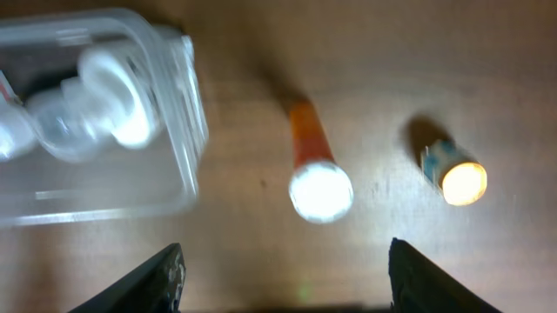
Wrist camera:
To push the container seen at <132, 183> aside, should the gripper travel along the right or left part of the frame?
left

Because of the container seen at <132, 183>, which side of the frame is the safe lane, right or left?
right

